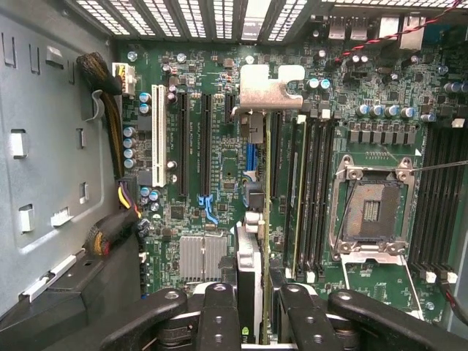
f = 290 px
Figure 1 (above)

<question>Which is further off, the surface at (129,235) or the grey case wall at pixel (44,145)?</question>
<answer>The surface at (129,235) is more distant.</answer>
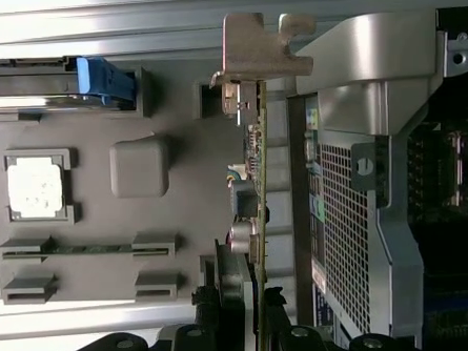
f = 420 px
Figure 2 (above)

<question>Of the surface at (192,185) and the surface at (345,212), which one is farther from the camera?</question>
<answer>I think the surface at (192,185).</answer>
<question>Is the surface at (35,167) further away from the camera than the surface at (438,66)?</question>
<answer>yes</answer>
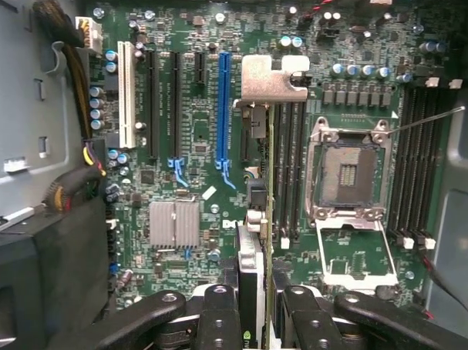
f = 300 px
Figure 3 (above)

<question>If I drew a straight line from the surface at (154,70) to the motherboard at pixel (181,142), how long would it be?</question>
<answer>Straight line: 6.3 cm.</answer>
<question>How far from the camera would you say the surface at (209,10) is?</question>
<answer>About 25.2 cm.</answer>
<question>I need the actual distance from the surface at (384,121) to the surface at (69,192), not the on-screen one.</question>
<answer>That's roughly 26.1 cm.</answer>
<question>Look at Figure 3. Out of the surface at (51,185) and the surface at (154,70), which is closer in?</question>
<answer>The surface at (51,185) is closer to the camera.</answer>
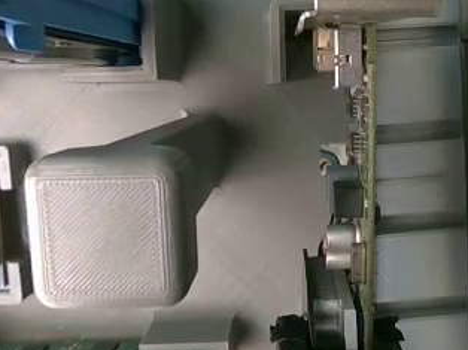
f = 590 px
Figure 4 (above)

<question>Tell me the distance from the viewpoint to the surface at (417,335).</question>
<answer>Looks like 25.8 cm.</answer>
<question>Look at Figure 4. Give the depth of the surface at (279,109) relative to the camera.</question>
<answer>That's 24.2 cm.</answer>
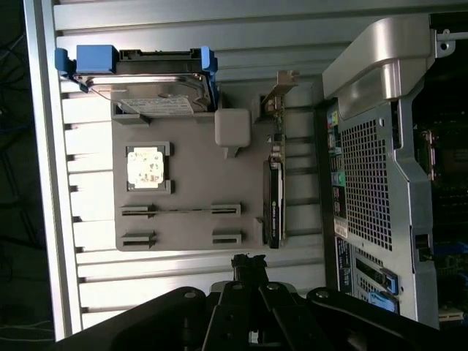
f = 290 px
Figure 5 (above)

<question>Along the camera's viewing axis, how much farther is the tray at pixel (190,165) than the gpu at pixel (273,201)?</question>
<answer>It's 7.2 cm deeper.</answer>
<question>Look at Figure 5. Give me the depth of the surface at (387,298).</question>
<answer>Looks like 24.1 cm.</answer>
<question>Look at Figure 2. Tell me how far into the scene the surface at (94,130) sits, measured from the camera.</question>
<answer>Close to 34.4 cm.</answer>
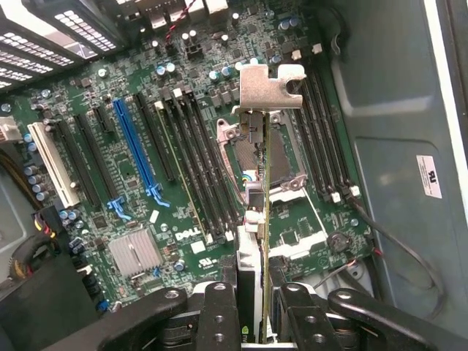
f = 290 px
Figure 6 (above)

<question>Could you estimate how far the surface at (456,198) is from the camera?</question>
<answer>It's about 17.7 cm away.</answer>
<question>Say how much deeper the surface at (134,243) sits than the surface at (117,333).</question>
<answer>21.6 cm, approximately.</answer>
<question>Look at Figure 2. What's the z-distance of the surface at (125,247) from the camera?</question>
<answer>34.9 cm.</answer>
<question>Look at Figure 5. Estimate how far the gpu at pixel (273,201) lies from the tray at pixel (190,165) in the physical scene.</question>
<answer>12.5 cm</answer>
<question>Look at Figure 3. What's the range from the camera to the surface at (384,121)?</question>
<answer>Looks like 26.9 cm.</answer>
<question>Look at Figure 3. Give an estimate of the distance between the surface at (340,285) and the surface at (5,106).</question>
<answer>~26.3 cm</answer>
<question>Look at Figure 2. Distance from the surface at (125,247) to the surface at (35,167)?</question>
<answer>It comes to 9.9 cm.</answer>
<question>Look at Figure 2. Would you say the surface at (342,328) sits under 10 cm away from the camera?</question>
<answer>no</answer>
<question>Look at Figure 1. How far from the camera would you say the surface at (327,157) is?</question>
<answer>25.9 cm or so.</answer>
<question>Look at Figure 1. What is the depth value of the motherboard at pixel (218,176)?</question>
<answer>Roughly 26.3 cm from the viewpoint.</answer>
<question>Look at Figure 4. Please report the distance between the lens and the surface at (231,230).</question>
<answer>Roughly 25.2 cm from the viewpoint.</answer>
